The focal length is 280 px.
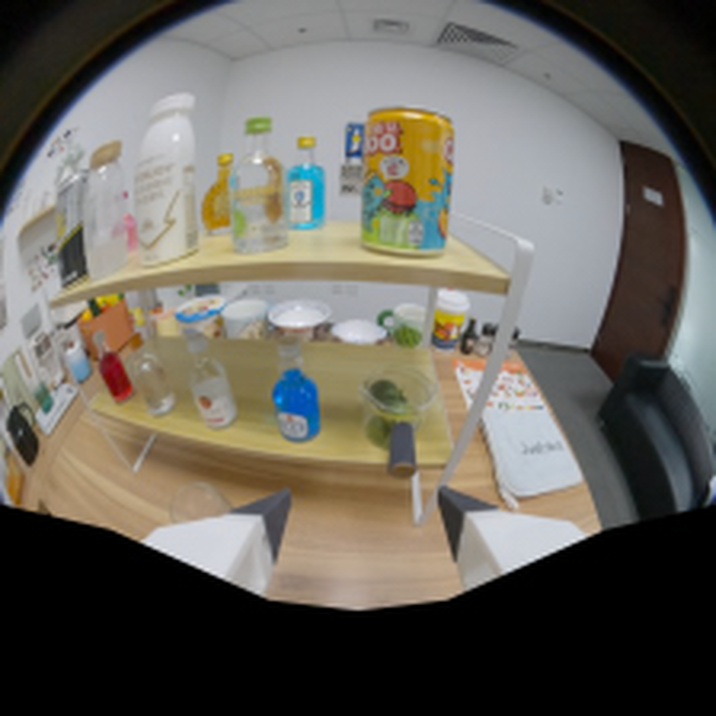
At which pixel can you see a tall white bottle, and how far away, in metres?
[167, 161], 0.117 metres

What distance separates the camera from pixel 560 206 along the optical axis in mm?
1492

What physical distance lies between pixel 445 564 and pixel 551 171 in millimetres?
2462

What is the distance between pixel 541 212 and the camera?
156.4 centimetres

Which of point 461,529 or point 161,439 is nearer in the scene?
point 461,529

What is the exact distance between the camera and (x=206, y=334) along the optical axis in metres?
0.622

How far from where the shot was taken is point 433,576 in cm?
25.9

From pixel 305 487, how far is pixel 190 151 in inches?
16.49

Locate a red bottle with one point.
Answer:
(116, 375)

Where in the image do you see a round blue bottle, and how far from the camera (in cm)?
(295, 404), 22.3 cm

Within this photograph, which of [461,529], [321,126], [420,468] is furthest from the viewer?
[321,126]

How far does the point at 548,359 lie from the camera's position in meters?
2.088

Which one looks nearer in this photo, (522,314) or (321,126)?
(321,126)

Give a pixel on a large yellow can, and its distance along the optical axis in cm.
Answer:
(407, 180), 12.4 cm

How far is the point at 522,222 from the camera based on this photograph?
163.7cm

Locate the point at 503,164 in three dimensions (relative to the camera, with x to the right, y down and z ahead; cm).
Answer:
(103.9, -140.1, 140.7)

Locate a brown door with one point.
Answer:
(647, 241)

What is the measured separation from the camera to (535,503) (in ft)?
1.089

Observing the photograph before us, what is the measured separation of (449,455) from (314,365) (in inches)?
7.73

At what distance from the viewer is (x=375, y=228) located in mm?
147

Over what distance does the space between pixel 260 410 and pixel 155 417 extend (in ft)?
0.441

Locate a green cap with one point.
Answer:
(260, 126)

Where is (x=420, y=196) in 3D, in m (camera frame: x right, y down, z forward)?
(0.033, -0.087, 0.128)
